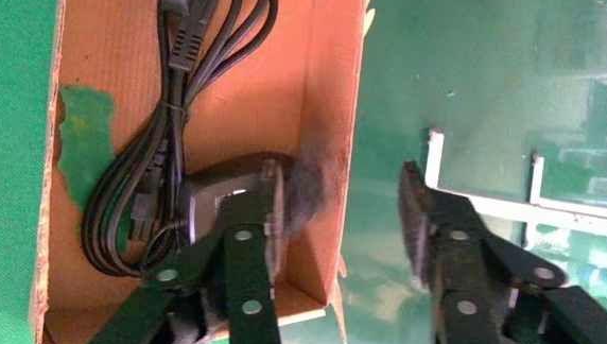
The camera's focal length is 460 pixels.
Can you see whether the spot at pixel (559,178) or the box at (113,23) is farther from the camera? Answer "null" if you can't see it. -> the spot at pixel (559,178)
